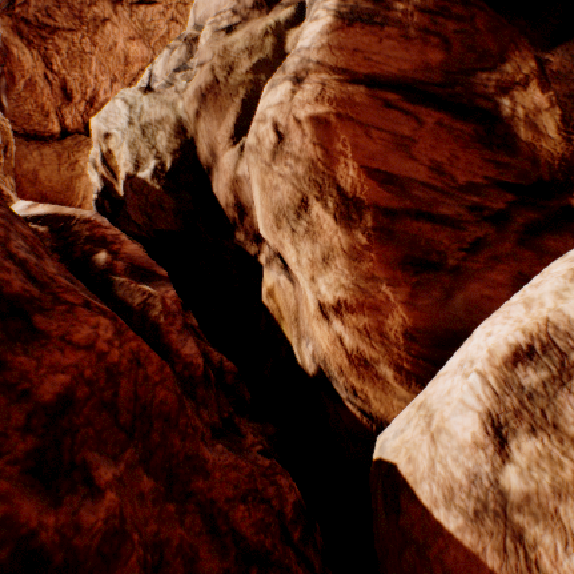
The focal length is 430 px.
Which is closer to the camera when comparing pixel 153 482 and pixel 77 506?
pixel 77 506

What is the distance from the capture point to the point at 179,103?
986cm

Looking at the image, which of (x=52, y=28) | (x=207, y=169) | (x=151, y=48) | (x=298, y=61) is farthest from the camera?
(x=151, y=48)

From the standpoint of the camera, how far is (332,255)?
5405 millimetres

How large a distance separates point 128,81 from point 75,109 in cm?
430

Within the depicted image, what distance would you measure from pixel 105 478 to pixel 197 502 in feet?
4.15

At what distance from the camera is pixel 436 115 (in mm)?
6086

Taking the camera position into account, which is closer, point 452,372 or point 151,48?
point 452,372

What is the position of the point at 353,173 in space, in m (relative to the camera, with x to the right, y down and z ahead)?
(0.85, -1.44, 5.20)

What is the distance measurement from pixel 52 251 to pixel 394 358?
4.66 metres

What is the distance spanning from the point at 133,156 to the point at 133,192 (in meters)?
0.93

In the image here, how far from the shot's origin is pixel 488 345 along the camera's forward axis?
10.6 ft

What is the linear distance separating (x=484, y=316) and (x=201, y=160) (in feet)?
23.1

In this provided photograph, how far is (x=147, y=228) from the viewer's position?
10.3m

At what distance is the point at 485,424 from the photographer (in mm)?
3170

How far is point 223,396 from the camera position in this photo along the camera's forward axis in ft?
21.4

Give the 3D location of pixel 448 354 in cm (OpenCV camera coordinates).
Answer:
(197, 80, 520)

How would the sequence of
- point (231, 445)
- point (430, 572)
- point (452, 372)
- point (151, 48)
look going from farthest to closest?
point (151, 48) > point (231, 445) > point (452, 372) > point (430, 572)

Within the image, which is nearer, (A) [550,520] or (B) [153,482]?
(A) [550,520]

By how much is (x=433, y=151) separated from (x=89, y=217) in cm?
517

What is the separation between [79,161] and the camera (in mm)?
26641

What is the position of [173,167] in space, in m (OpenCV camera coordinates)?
(-2.61, -2.83, 9.81)

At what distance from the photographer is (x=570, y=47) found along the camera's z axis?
619 centimetres
